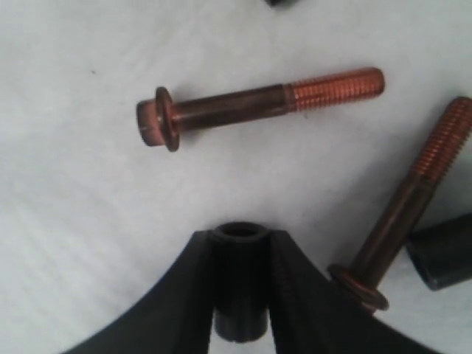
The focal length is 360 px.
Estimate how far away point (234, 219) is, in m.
0.125
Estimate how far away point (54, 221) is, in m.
0.131
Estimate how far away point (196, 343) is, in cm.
7.8
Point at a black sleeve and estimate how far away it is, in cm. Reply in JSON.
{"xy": [240, 296], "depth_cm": 10.5}
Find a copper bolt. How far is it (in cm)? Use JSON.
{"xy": [402, 217], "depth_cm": 11.0}
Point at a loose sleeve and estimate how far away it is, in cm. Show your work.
Location: (442, 253)
Edge pixels: (436, 225), (456, 283)
Span in pixels = sqrt((456 - 436)**2 + (283 - 225)**2) = 61 px
True span ~ 1.8 cm
Depth = focal length * true span / span in pixels = 360 * 1.8 / 61 = 10.6 cm
